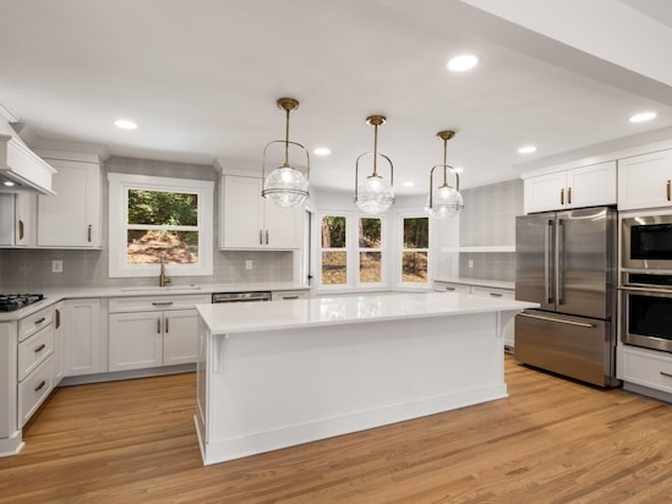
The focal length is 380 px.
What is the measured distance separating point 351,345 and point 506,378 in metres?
2.09

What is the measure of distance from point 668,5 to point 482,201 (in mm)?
4074

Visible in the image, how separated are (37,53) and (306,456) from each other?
2.78 m

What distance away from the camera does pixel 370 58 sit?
2058 mm

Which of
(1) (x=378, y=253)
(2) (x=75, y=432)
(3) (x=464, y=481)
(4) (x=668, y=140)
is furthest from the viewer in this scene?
(1) (x=378, y=253)

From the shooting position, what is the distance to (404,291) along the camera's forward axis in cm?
662

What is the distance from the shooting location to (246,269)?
4.74 m

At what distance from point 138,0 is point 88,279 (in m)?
3.32

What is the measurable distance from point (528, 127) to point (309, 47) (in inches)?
82.3

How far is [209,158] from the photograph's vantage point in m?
4.25

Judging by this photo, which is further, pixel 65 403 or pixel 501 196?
pixel 501 196

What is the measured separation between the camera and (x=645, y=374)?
10.9ft

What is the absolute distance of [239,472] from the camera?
217cm

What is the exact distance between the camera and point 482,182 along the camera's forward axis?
5524 mm

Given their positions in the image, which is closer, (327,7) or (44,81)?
(327,7)

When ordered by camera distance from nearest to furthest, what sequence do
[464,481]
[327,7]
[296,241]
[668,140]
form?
1. [327,7]
2. [464,481]
3. [668,140]
4. [296,241]

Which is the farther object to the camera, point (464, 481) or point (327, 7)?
point (464, 481)

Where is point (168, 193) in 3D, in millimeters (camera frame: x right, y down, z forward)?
(-1964, -681, 4412)

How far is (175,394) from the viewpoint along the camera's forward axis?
3.37 metres

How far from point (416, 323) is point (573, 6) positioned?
2.09 meters

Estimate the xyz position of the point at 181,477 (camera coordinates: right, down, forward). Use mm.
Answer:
(-867, 1270, 2118)

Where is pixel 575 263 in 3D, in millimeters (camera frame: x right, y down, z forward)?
(2365, 114, 3691)

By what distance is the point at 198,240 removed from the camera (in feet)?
14.9
